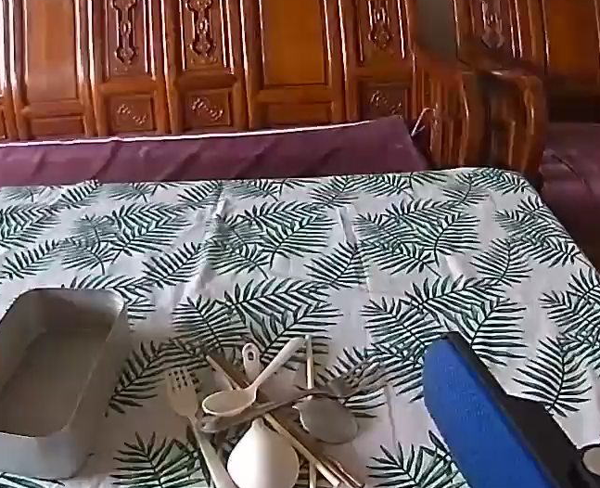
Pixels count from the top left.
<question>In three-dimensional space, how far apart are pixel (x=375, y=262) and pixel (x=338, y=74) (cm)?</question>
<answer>The distance is about 93 centimeters.</answer>
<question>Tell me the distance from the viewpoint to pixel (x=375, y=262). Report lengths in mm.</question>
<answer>710 millimeters from the camera.</answer>
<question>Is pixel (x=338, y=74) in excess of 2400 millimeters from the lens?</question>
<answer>Nope</answer>
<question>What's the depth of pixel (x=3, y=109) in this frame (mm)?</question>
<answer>It's about 1552 millimeters away.</answer>
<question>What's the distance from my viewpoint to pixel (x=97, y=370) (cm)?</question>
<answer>It's roughly 47 centimeters from the lens.</answer>
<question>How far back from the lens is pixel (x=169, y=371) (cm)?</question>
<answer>Maybe 54 centimeters.</answer>
